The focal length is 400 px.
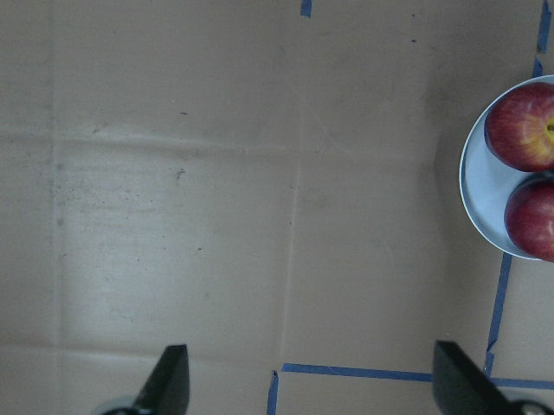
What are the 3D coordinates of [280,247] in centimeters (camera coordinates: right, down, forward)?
(0.1, 4.2, 42.3)

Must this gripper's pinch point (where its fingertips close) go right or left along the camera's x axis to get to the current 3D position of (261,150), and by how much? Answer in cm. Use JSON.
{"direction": "left", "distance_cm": 2.9}

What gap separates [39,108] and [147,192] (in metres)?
0.14

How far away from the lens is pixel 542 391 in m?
0.45

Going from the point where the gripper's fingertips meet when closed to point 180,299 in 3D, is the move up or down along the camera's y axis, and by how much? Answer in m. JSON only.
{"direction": "down", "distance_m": 0.041}

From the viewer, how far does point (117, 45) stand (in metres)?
0.39

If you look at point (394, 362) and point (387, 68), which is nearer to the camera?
point (387, 68)

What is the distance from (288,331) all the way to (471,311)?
198mm

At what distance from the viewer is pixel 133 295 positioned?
430mm

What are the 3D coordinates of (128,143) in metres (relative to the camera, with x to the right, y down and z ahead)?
(-0.152, -0.064, 0.408)

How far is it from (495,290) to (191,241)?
32.8 cm

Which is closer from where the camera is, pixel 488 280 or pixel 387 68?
pixel 387 68

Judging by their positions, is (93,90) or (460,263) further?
(460,263)

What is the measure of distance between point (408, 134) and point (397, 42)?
0.09 metres

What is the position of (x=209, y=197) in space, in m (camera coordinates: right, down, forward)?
(-0.072, -0.010, 0.416)

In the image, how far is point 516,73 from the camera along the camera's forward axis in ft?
1.30

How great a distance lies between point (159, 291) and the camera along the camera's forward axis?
0.43 meters

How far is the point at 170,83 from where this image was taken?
0.40m

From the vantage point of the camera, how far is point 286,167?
411 mm

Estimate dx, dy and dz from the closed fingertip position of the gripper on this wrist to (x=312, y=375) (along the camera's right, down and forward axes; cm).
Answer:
(2.5, 12.8, 28.4)

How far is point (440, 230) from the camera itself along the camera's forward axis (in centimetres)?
42.1

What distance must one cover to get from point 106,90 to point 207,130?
0.11 meters

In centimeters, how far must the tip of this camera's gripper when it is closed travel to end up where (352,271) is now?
27.5

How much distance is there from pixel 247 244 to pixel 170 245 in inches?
3.18

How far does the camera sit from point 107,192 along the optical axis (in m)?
0.41
